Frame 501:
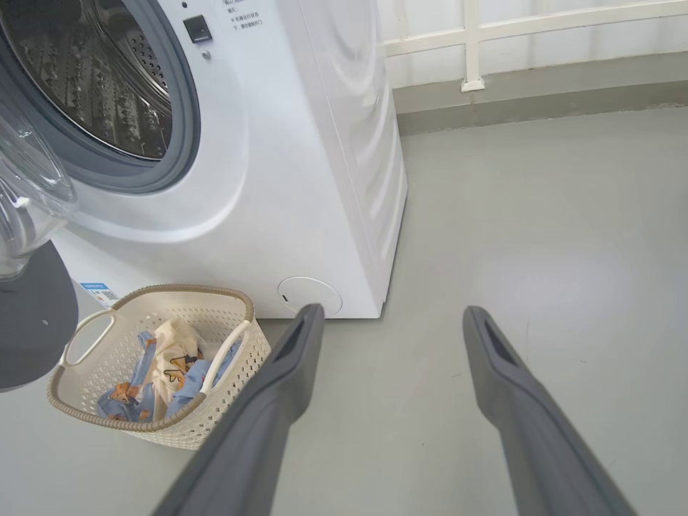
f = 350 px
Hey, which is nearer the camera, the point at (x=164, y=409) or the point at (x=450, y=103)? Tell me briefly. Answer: The point at (x=164, y=409).
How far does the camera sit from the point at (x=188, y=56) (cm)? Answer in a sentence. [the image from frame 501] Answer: Its depth is about 36.4 centimeters.
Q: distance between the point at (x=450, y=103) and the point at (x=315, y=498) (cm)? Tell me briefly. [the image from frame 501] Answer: Somewhere around 101.6 centimeters.
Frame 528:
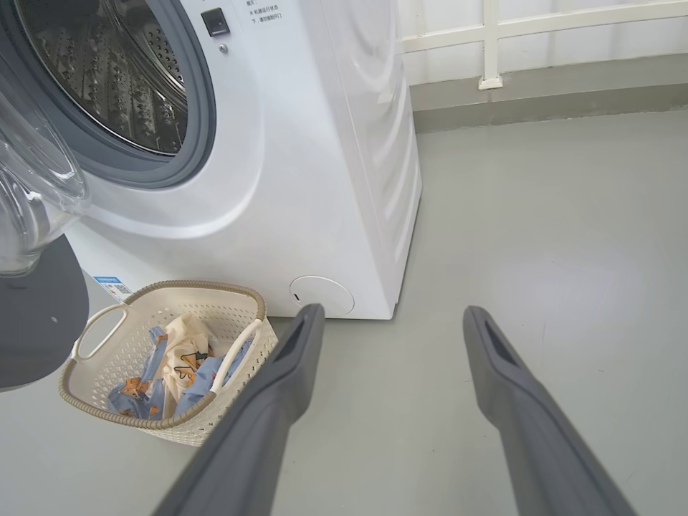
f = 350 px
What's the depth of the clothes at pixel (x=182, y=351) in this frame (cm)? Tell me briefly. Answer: Looks like 52.8 centimeters.
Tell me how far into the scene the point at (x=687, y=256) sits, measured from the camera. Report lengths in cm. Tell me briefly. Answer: Looks like 48.8 centimeters.
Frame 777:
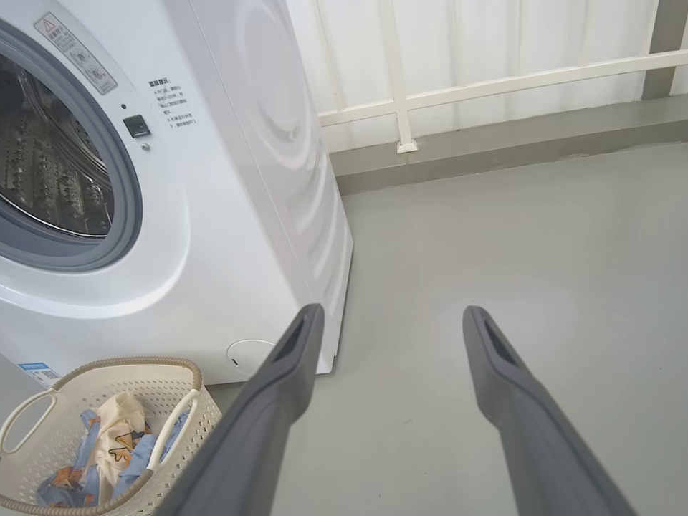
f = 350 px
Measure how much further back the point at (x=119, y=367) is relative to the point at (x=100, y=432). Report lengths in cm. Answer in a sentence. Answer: I'd say 8.0 centimeters.
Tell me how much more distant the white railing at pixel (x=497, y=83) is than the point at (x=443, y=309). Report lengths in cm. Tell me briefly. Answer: 37.2 centimeters behind.
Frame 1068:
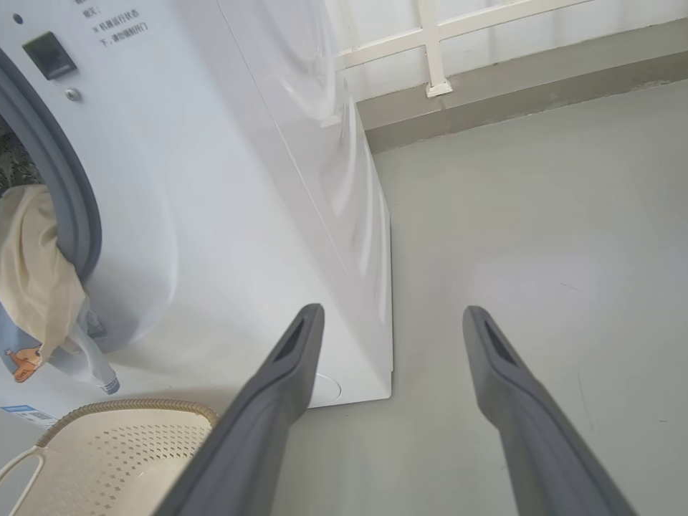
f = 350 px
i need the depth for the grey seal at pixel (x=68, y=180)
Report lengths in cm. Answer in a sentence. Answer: The camera is 26.7 centimeters from the grey seal at pixel (x=68, y=180).
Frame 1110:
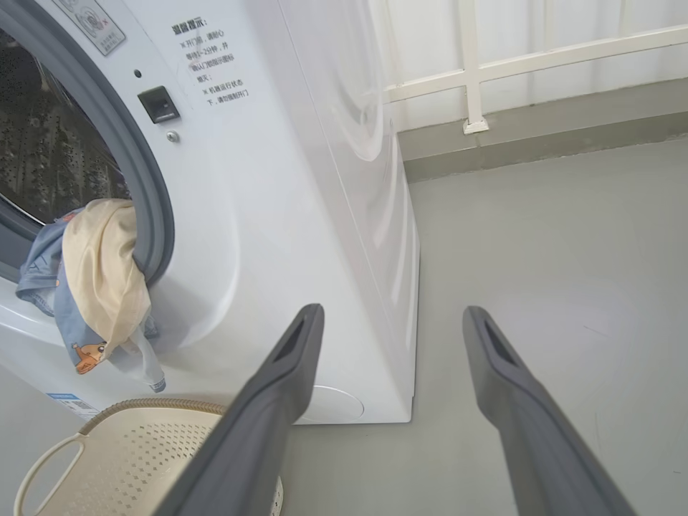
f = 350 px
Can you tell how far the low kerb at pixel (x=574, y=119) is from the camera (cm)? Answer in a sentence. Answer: That's 87.3 centimeters.
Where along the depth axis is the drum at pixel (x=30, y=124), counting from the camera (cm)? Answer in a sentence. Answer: Its depth is about 52.6 centimeters.
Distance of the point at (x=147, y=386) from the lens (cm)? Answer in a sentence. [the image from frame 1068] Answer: The point at (x=147, y=386) sits about 44.2 centimeters away.
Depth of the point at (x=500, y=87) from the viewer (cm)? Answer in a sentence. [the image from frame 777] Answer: The depth is 103.0 centimeters.
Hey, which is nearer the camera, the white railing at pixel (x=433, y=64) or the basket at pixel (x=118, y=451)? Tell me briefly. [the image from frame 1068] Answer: Looks like the basket.
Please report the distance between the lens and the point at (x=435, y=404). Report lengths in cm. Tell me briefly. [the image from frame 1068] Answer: About 42.7 centimeters from the camera.
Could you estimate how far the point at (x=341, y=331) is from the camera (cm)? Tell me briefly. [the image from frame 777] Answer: 69.1 centimeters from the camera.
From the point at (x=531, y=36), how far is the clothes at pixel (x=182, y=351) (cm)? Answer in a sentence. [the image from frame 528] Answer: It's about 124.1 centimeters.
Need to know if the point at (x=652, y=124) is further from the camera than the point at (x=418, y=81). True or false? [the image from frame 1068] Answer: false
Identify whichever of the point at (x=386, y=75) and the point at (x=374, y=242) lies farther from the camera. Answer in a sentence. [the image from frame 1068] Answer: The point at (x=386, y=75) is deeper.
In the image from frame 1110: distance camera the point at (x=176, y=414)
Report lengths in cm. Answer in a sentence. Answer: That's 48.0 centimeters.
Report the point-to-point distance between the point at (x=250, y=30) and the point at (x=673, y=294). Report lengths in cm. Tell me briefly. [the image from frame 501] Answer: About 63.1 centimeters apart.
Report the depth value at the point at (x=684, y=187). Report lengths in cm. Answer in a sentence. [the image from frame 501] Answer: It's 59.5 centimeters away.
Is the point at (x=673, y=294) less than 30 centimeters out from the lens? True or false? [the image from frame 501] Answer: false
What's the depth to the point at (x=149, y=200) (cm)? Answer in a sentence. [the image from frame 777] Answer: The point at (x=149, y=200) sits about 44.7 centimeters away.
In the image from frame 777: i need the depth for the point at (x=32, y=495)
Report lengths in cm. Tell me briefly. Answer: Looks like 50.3 centimeters.
